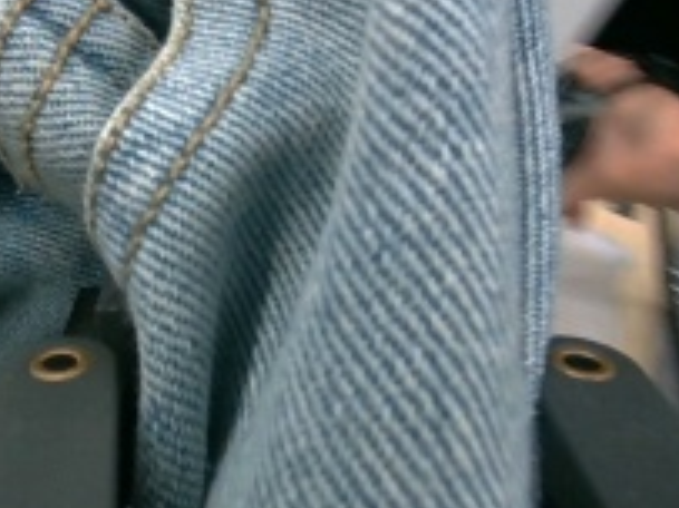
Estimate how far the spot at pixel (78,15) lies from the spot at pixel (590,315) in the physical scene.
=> About 528 millimeters, straight-line.
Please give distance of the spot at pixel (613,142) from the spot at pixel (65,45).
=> 349 millimeters
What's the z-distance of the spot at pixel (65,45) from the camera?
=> Close to 80 millimeters.
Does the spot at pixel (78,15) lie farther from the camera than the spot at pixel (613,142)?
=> nope
